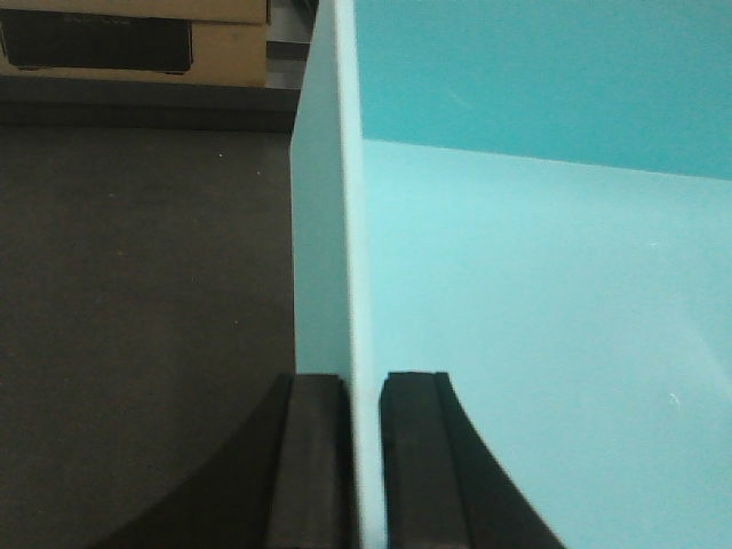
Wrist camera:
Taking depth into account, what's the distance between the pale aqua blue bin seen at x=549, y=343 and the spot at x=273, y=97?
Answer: 73.3 cm.
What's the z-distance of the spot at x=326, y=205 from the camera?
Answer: 14.8 cm.
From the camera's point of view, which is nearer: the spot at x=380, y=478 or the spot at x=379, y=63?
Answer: The spot at x=380, y=478.
